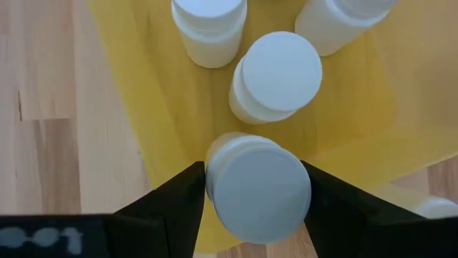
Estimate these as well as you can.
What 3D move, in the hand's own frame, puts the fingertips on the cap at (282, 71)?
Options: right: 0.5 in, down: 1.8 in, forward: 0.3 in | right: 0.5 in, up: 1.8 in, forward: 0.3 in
right: 0.5 in, up: 1.8 in, forward: 0.3 in
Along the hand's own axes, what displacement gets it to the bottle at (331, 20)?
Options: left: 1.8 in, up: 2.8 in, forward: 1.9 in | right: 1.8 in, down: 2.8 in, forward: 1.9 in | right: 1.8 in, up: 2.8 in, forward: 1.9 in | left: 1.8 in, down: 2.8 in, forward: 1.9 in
right: 1.8 in, up: 2.8 in, forward: 1.9 in
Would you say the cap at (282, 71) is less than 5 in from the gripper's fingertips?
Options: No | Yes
Yes
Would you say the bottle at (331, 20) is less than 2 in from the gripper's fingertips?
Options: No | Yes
No
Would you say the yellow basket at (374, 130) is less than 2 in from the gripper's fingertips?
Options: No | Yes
No
